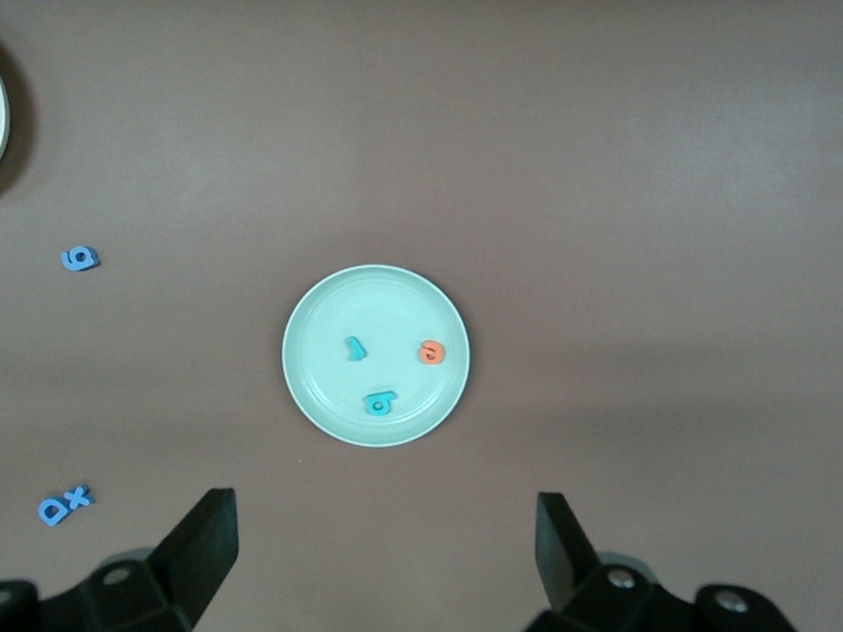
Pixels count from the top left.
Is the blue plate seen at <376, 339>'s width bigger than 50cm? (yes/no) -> no
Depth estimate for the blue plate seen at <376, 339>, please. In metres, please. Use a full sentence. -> The blue plate seen at <376, 339> lies at roughly 0.559m from the camera.
